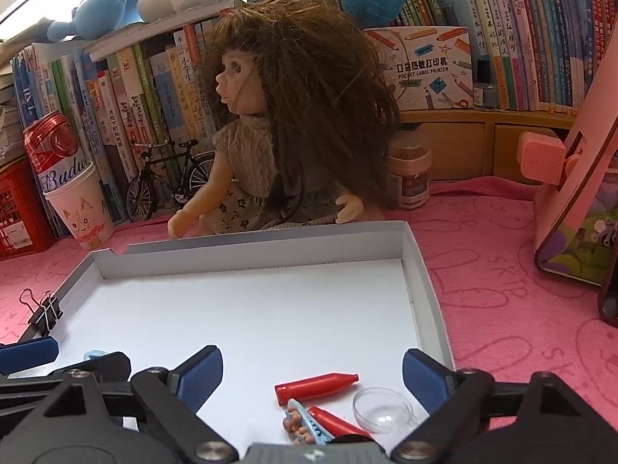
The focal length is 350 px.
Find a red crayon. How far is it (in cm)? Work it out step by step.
Location: (328, 383)
Edges: (276, 396), (358, 378)
Span in the image = sqrt((358 - 276)^2 + (396 - 378)^2) = 84 px
Real span ≈ 4.6 cm
Distance = focal length * real span / span in the image = 350 * 4.6 / 84 = 19.2 cm
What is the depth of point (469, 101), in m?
0.33
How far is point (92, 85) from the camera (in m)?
0.34
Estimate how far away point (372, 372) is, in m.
0.19
